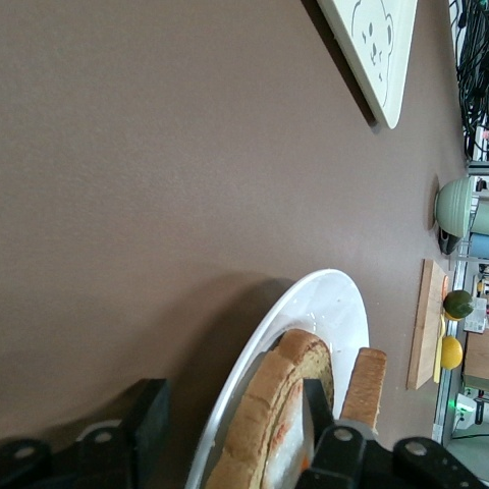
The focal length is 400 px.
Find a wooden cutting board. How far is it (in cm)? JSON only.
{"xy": [434, 279], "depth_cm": 76.4}
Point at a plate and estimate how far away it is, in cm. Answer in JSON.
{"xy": [323, 305], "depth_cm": 24.3}
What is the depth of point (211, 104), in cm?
16.9
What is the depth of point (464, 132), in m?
1.125
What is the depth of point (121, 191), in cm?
13.4
